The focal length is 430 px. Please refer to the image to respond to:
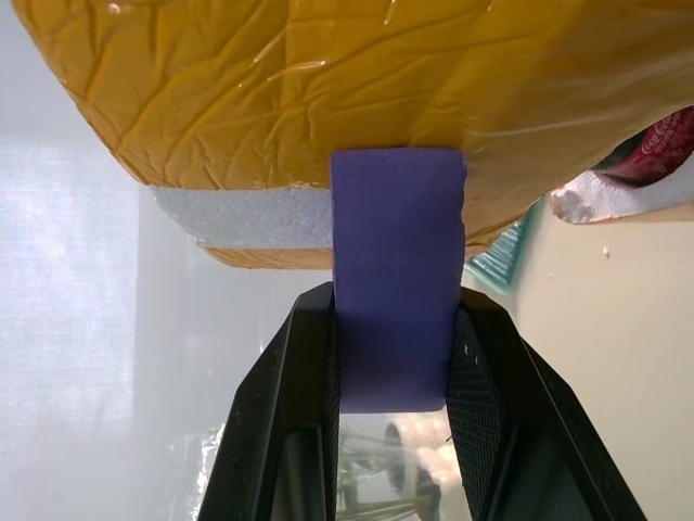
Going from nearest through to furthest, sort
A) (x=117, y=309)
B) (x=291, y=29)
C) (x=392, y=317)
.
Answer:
(x=291, y=29)
(x=392, y=317)
(x=117, y=309)

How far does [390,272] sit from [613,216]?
6.59 inches

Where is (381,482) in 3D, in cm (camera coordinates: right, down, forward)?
(3.4, 21.9, 42.4)

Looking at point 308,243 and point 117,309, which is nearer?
point 308,243

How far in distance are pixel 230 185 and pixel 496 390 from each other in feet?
0.194

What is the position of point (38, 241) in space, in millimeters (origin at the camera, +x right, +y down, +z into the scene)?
(-381, -26, 522)

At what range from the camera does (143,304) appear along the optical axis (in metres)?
0.543

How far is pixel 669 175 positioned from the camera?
0.559 ft

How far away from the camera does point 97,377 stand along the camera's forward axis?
540 mm

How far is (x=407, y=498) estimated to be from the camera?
0.413 m

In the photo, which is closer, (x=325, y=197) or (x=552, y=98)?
(x=552, y=98)

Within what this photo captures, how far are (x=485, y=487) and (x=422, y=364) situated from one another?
2.3 cm

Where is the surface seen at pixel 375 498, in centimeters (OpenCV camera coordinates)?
(2.7, 22.7, 40.9)

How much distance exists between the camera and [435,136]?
0.223 ft

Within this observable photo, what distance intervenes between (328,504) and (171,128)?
0.213ft

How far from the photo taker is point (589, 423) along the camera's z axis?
6.1 cm

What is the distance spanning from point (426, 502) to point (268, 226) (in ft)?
1.339

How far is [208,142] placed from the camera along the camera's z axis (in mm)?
73

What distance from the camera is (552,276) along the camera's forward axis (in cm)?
35.5

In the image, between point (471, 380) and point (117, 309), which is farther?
point (117, 309)

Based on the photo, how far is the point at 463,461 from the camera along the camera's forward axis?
0.077 meters

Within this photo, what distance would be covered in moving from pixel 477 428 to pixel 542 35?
0.189 feet

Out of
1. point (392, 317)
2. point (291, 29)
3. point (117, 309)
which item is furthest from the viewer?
point (117, 309)
